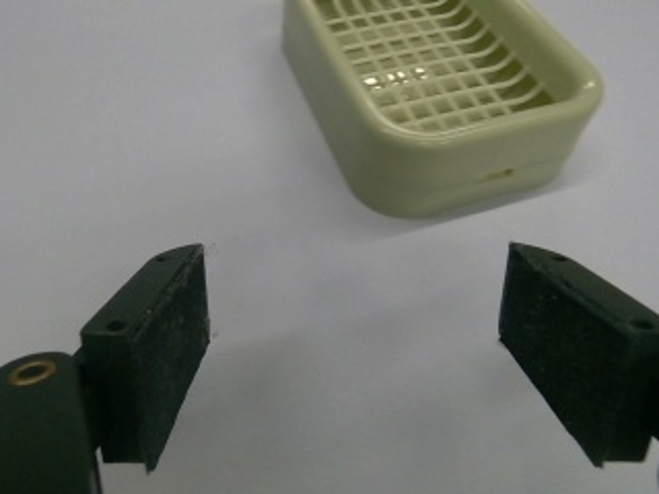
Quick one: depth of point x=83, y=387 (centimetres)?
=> The camera is 6.4 centimeters from point x=83, y=387.
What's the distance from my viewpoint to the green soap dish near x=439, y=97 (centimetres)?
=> Its depth is about 16.6 centimeters.
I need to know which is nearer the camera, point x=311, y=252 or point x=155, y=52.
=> Looks like point x=311, y=252.
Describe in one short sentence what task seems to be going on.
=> The open gripper seems to be approaching a pale green dish with a grid inside, perhaps to pick it up.
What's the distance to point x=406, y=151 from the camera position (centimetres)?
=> Around 13.7 centimeters.
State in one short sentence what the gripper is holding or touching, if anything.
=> The gripper is open and isn't holding anything.
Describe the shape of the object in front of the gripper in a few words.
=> Rectangular with rounded corners
